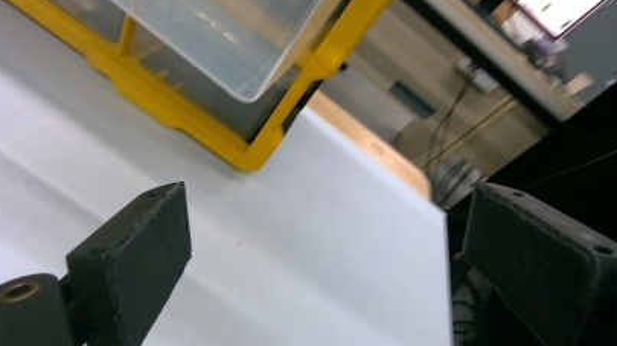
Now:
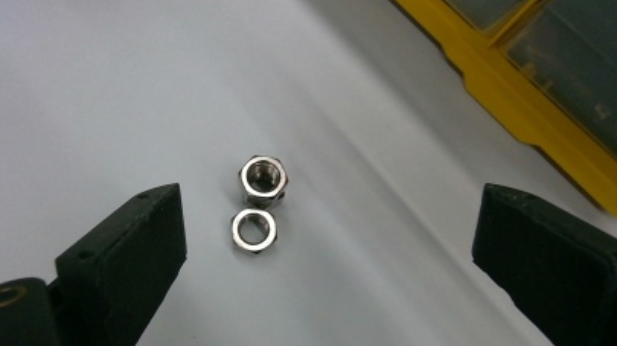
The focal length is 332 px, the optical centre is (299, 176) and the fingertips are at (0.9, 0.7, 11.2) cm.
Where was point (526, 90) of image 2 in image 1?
[162, 90]
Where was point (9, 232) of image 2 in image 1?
out of view
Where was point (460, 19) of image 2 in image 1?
[95, 34]
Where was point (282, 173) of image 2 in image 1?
out of view
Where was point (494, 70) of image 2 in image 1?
[132, 76]
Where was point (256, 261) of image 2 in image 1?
out of view
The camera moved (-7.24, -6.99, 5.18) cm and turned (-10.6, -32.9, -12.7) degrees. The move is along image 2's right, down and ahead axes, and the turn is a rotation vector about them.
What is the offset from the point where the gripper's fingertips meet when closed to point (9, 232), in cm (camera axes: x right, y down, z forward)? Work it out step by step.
Match in image 1: out of view, so can't triangulate
Estimated depth ~ 14.3 cm
Right of the camera = (x - centre x) * depth / focal length = (9 - 299) * 14.3 / 332 = -12.5 cm
Down from the camera = (y - centre y) * depth / focal length = (232 - 176) * 14.3 / 332 = 2.4 cm
From the fingertips = (right, down, depth) - fingertips = (-12.5, 2.4, 14.3) - (0.9, 0.7, 11.2) = (-13.4, 1.7, 3.1) cm
Between the fingers? no
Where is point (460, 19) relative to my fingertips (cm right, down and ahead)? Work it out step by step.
Match in image 1: (95, 34)
Lens distortion: small
Without the rotation = (95, 34) rotated by (10.6, 32.9, 12.7) degrees = (337, -41)
Parallax in x = 337 - 460 = -123 px
Pixels from centre = 337 - 299 = 38 px
Depth = (focal length * move right - pixels from centre * move ahead) / parallax = (332 * (-7.24) - 38 * 5.18) / (-123) = (-2403.68 - 196.84) / (-123) = -2600.52 / (-123) = 21.1 cm
Right of the camera ~ 10.4 cm
Down from the camera ~ -10.1 cm
From the fingertips = (right, down, depth) - fingertips = (10.4, -10.1, 21.1) - (0.9, 0.7, 11.2) = (9.5, -10.8, 9.9) cm
Between the fingers? no
